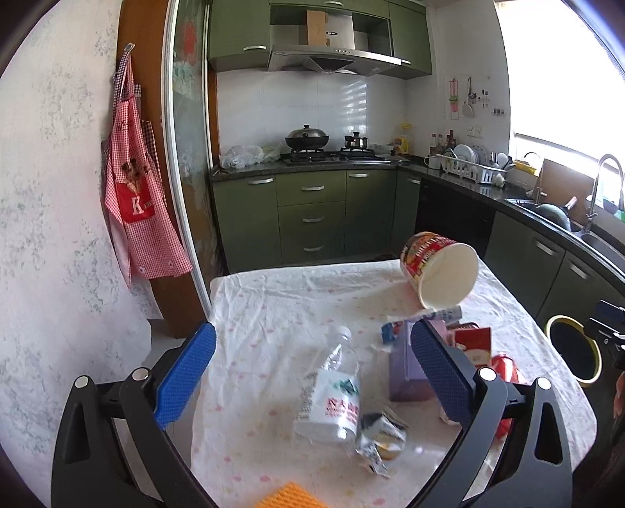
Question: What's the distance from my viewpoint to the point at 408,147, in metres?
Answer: 1.923

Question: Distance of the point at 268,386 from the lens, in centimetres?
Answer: 27.7

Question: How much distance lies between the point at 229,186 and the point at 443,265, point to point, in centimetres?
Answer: 132.7

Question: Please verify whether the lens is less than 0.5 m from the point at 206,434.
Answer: Yes

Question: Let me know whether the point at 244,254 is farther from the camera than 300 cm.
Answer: No

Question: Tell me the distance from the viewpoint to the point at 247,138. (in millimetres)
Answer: 1708

